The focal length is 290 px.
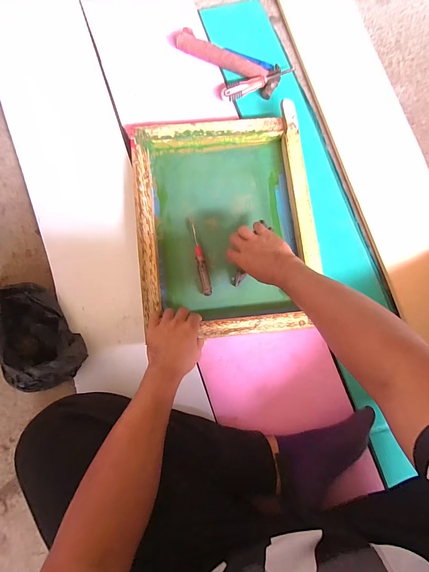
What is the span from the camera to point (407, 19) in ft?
2.412

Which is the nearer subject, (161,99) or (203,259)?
(203,259)

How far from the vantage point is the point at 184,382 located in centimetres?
58.4

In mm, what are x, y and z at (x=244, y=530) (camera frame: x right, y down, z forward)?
(48, 393, 466)

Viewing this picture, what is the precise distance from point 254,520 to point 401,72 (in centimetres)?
103.2

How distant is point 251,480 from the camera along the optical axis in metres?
0.503

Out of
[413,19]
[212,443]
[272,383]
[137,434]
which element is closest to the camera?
[137,434]

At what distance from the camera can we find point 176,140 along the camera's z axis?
2.103 ft

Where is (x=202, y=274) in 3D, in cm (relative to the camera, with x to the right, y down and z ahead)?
(-2.6, -2.3, 61.0)

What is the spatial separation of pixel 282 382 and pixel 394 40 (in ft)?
2.915

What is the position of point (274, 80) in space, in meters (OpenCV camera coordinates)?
(0.140, -0.476, 0.673)

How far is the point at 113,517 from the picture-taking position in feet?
1.072

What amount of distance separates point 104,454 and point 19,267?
454 mm

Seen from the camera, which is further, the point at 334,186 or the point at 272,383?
the point at 334,186

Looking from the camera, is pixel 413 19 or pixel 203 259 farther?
pixel 413 19

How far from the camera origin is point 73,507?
334mm

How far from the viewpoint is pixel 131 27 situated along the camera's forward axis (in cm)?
69.6

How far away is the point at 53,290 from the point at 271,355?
1.555 ft

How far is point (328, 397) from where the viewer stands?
1.885 ft

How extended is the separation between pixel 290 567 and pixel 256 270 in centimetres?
39.8

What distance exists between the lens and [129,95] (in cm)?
67.7

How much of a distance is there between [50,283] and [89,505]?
42.8 centimetres

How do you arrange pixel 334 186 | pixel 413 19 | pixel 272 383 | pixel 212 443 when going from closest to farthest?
pixel 212 443 < pixel 272 383 < pixel 334 186 < pixel 413 19
